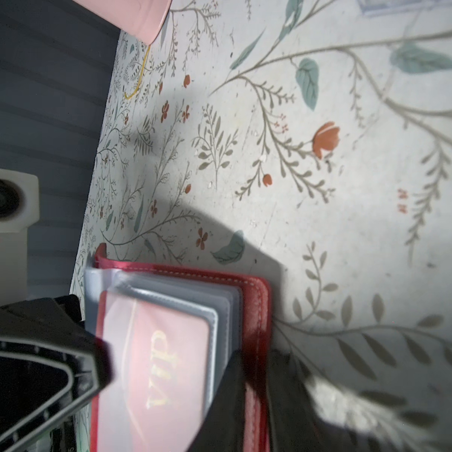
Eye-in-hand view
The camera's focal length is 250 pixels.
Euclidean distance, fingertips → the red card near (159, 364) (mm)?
42mm
